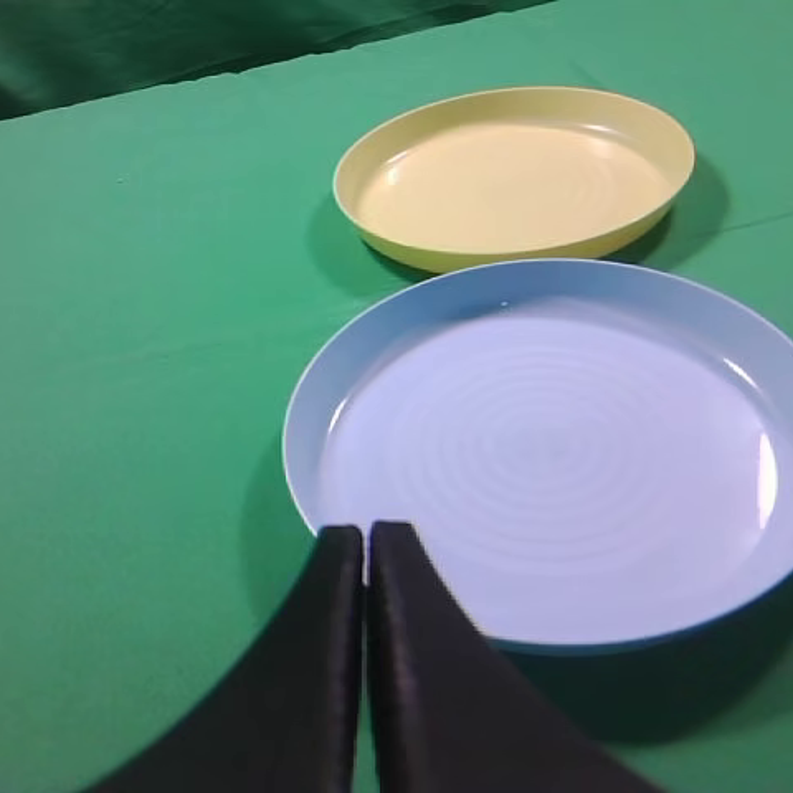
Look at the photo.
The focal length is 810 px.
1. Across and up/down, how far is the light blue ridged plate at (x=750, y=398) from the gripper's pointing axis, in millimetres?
Right by 148 mm and down by 50 mm
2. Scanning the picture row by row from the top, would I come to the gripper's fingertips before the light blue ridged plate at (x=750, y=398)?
No
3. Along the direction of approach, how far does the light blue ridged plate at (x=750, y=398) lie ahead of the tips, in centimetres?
Roughly 19 cm
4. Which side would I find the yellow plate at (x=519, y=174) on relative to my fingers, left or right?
Right
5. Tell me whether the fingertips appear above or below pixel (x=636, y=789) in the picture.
Above
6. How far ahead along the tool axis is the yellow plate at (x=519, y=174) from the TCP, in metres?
Roughly 0.40 m
